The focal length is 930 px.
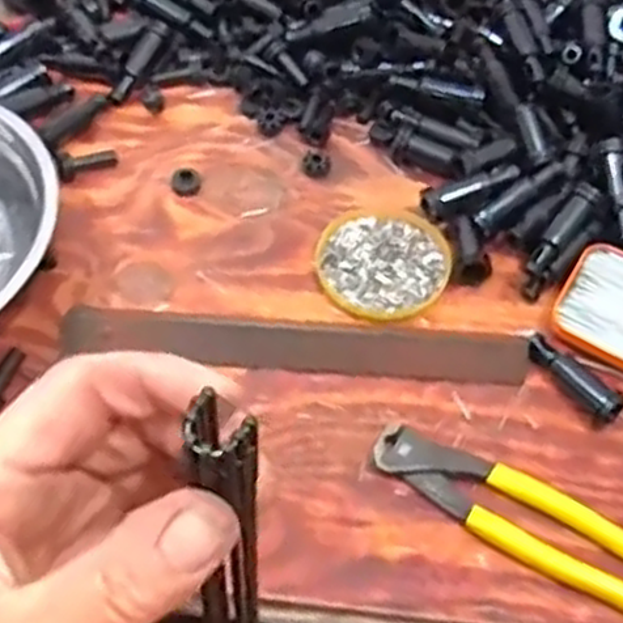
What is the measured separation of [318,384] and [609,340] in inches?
7.04

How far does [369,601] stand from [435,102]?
351 mm

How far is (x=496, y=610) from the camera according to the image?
471mm

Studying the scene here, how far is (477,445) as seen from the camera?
1.718 feet

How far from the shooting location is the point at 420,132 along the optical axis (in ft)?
2.101

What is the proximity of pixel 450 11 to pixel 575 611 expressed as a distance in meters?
0.431

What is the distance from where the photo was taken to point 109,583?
22.2 centimetres

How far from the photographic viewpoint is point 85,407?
0.826 feet

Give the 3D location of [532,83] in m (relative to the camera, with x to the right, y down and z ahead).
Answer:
(0.156, -0.162, 0.641)

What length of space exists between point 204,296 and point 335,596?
201 mm

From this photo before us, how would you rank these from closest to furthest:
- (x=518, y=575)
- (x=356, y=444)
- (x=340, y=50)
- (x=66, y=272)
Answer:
(x=518, y=575)
(x=356, y=444)
(x=66, y=272)
(x=340, y=50)

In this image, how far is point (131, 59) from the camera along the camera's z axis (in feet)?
2.217

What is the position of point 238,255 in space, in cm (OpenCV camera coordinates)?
(-4.6, -3.6, 59.9)

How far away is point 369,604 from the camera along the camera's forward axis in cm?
47.4

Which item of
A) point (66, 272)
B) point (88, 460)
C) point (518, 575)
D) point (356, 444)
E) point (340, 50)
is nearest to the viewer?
point (88, 460)

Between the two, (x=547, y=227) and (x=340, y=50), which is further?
(x=340, y=50)

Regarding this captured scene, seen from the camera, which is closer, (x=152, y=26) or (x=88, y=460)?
(x=88, y=460)

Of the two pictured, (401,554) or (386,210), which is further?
(386,210)

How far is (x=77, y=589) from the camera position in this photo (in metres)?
0.223

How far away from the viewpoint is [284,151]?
65.9 centimetres

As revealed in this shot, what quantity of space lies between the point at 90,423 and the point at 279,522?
0.255 m

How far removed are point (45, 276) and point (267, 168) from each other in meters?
0.166

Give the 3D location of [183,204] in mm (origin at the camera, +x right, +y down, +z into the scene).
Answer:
(-84, -71, 622)
